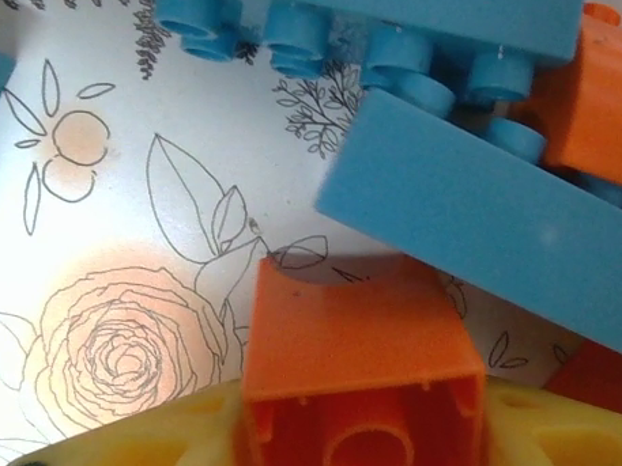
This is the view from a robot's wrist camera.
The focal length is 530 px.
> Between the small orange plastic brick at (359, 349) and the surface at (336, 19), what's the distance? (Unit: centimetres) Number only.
4.7
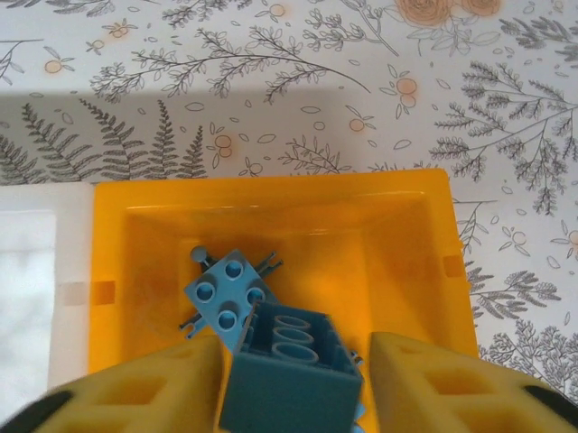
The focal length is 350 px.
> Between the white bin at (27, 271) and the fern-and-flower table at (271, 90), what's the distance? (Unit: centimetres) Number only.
16.1
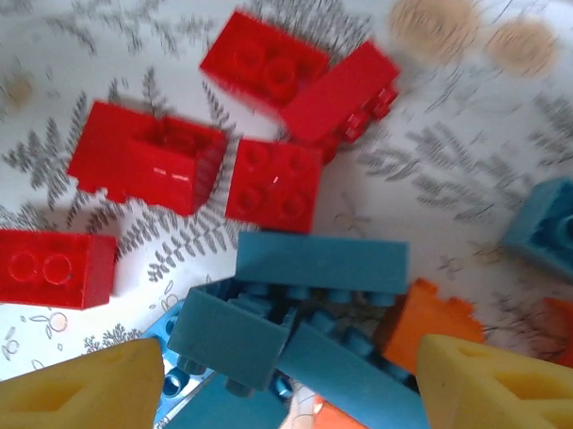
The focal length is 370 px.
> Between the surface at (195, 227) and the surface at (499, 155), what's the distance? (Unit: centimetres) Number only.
14.3
